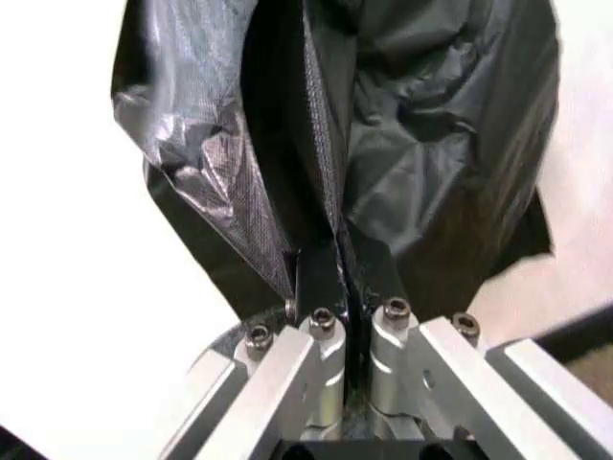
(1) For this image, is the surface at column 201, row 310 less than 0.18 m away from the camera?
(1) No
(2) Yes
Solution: 1
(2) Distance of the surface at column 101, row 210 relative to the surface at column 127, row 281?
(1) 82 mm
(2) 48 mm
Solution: 1
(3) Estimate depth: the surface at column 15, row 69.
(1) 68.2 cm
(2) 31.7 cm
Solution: 2
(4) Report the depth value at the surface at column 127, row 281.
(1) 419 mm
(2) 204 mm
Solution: 1
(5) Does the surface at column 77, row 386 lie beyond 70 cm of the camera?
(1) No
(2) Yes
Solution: 1
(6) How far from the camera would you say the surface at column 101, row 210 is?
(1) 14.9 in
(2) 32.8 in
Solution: 1
